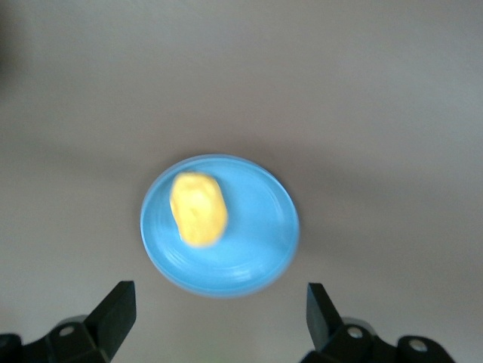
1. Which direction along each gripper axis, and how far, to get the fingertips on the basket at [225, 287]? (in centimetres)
I can't see the basket here.
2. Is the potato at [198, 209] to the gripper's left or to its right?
left
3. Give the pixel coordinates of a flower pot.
There isn't a flower pot in this view.
